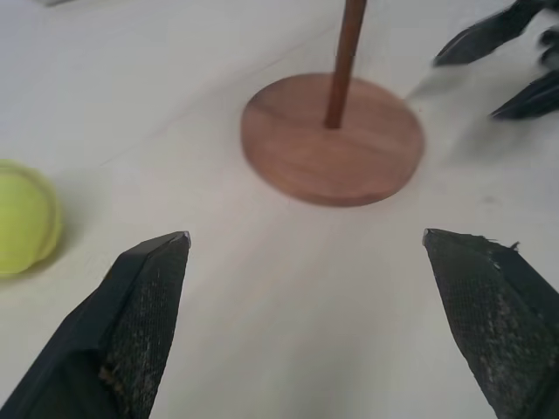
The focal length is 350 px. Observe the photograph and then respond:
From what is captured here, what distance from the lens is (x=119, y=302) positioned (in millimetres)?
63

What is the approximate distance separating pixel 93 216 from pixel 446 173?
240 mm

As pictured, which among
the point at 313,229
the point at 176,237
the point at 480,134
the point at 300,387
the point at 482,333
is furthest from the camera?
the point at 480,134

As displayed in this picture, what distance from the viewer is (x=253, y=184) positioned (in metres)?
0.235

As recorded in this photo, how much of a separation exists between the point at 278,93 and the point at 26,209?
0.192 metres

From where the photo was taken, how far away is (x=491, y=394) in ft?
0.236

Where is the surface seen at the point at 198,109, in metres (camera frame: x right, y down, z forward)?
(-0.065, -0.081, 0.282)

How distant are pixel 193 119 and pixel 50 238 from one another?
13.7 cm

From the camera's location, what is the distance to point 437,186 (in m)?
0.239

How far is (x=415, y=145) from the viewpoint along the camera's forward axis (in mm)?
250

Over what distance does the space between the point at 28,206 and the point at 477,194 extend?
10.56 inches

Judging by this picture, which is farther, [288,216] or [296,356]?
[288,216]

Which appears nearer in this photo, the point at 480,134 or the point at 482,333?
the point at 482,333

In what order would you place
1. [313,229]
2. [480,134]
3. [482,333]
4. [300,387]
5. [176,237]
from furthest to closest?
[480,134] > [313,229] > [300,387] > [176,237] > [482,333]

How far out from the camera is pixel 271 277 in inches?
7.47

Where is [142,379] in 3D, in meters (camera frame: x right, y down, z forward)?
(-0.027, 0.034, 0.069)

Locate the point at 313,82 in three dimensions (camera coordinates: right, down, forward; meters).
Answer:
(0.029, -0.106, 0.291)

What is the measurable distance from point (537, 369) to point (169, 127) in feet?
0.855

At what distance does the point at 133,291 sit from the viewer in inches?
2.61

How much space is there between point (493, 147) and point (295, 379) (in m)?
0.230

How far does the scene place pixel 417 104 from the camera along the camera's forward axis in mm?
294

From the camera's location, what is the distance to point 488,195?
0.769 feet

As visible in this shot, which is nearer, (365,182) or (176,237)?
(176,237)
